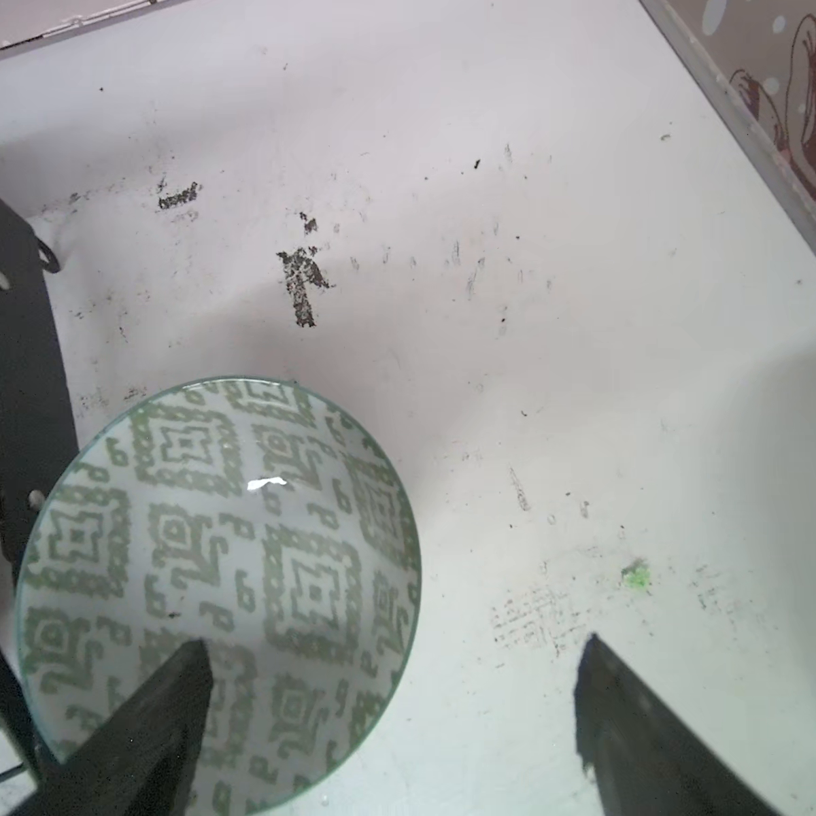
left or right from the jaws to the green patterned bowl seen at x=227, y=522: left
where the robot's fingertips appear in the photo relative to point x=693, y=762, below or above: above
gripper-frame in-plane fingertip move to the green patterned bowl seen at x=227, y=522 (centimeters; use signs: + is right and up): [-7, -4]
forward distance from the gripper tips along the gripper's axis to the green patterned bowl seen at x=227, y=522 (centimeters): 8
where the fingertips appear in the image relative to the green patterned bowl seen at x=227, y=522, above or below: below
